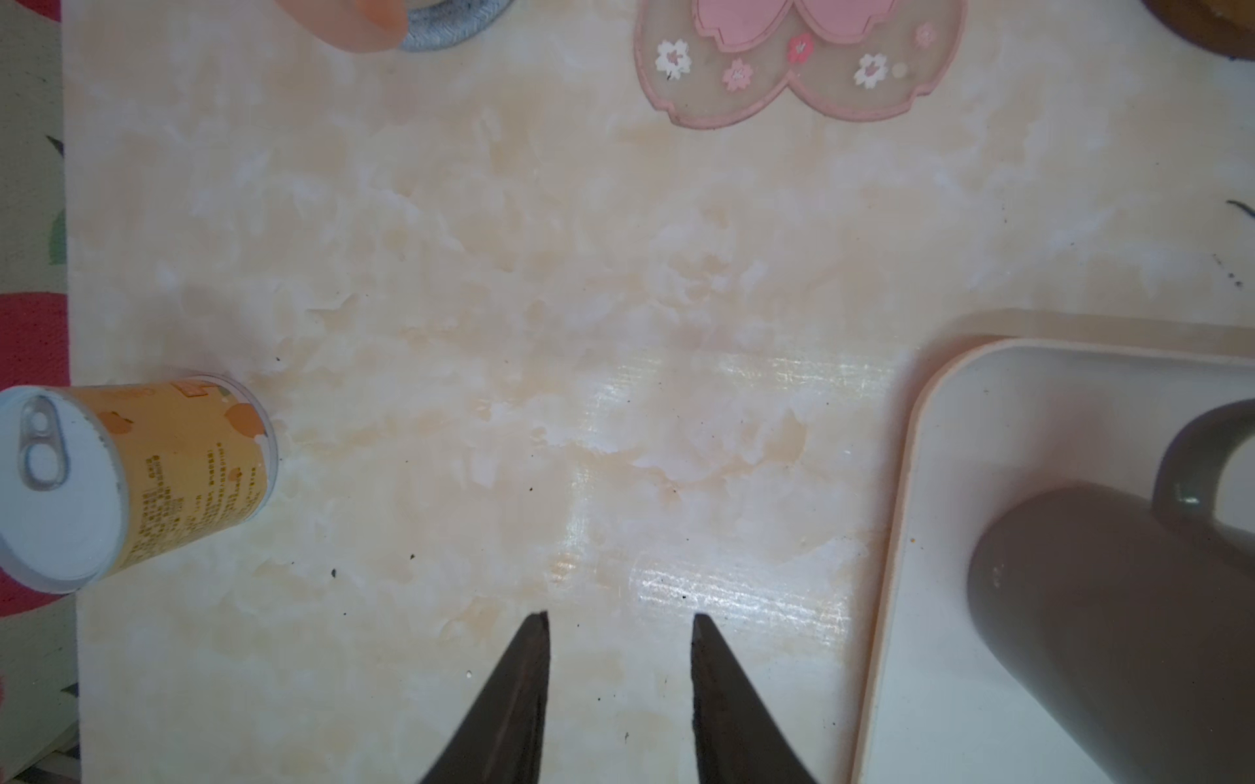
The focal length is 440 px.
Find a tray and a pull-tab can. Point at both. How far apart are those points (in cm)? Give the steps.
Tray: pixel (952, 543), depth ~ 17.2 cm
Pull-tab can: pixel (135, 475), depth ~ 16.3 cm
Offset in the image plane ~ 31.3 cm
Depth offset = 17.2 - 16.3 = 0.9 cm
Total distance = sqrt(offset in the image plane**2 + depth offset**2) = sqrt(31.3**2 + 0.9**2) = 31.3 cm
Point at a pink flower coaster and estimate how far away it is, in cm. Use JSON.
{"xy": [795, 60], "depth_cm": 16.8}
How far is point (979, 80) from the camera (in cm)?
16.0
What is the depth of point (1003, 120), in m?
0.16
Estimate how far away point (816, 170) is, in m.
0.17
